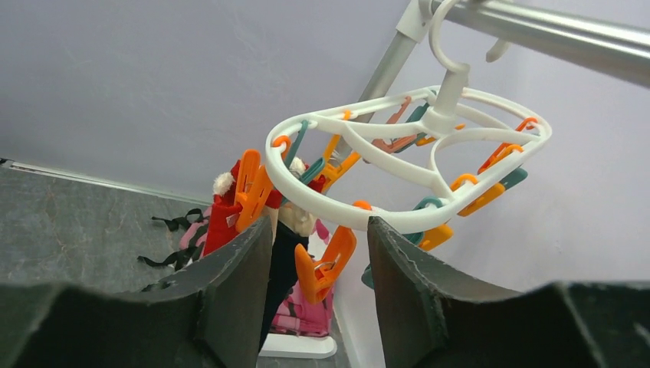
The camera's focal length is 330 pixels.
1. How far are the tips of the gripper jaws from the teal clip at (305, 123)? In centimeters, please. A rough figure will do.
Distance from the claw tips to the teal clip at (305, 123) is estimated at 11 centimeters.
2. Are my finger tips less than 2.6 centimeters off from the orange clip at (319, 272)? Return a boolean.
false
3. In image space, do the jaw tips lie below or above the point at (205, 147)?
In the camera image, the jaw tips are below the point at (205, 147).
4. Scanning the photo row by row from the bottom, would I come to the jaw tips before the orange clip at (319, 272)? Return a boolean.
False.
